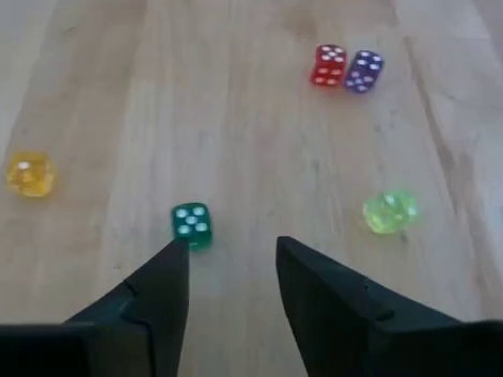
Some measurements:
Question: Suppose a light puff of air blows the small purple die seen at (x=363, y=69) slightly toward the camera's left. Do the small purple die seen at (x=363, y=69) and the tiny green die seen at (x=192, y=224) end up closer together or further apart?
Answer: Closer together.

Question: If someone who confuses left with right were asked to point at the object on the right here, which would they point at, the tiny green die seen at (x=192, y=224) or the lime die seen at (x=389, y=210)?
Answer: The tiny green die.

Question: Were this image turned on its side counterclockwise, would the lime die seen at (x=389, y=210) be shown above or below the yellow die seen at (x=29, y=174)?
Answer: Above.

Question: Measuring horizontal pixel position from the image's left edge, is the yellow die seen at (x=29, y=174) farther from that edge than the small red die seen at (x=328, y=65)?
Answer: No.

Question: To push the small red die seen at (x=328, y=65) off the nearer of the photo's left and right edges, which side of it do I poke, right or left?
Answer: Left.

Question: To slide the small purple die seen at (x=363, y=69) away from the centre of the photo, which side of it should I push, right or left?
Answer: Left.

